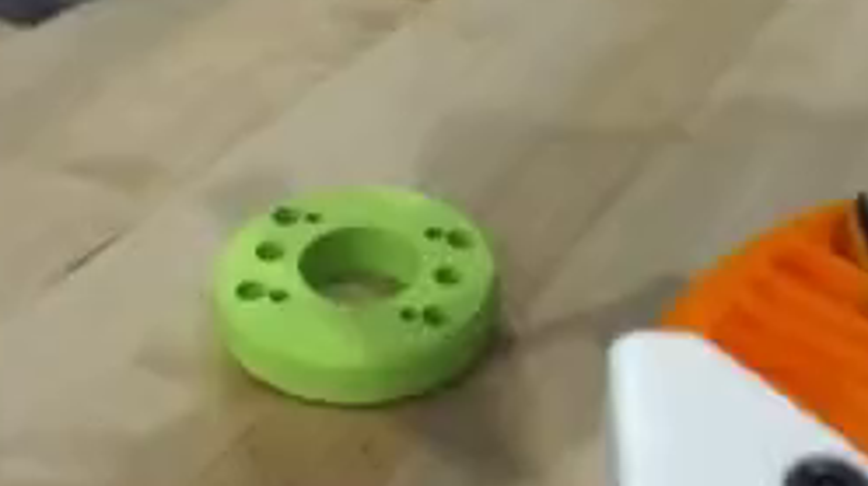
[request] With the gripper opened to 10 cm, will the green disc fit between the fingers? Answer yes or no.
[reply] Yes
